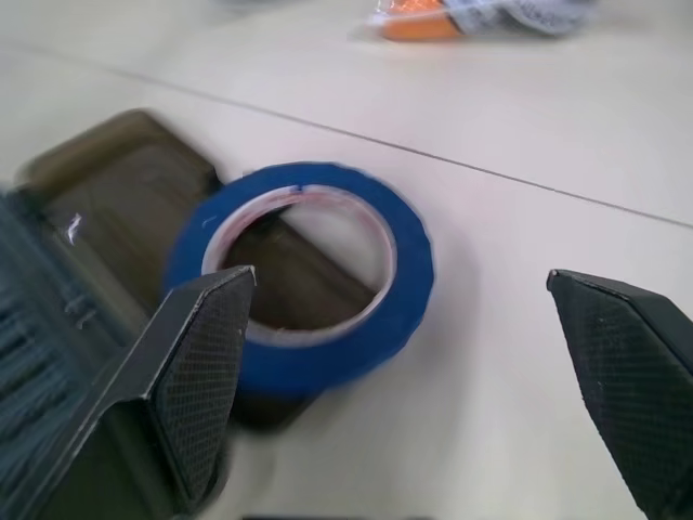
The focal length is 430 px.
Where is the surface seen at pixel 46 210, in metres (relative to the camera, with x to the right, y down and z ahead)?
(-0.161, -0.027, 0.230)

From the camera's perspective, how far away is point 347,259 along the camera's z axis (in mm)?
212

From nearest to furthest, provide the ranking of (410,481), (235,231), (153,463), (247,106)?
(153,463) < (410,481) < (235,231) < (247,106)

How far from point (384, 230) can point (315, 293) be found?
0.140 feet

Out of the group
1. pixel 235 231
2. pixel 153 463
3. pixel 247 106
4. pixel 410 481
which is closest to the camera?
pixel 153 463

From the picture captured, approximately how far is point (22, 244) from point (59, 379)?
3.33 inches

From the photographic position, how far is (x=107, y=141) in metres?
0.263

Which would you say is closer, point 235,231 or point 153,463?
point 153,463

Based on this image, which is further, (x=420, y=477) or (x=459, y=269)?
(x=459, y=269)

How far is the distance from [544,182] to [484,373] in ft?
0.421

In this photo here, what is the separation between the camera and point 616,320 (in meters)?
0.075

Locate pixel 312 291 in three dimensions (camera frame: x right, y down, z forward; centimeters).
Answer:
(-1.3, 1.5, 19.5)

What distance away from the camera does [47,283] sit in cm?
19.1

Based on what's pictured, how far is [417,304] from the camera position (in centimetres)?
17.2

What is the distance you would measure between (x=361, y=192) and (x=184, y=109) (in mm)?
158

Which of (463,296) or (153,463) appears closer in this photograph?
(153,463)

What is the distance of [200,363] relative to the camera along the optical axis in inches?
2.75

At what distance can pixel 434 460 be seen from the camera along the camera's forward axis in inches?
6.19

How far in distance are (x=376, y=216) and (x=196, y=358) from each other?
5.60 inches

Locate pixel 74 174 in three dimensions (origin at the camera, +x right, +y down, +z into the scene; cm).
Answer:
(-15.5, -4.9, 24.6)

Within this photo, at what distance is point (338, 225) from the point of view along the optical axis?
8.88 inches

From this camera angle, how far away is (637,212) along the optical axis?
0.760ft
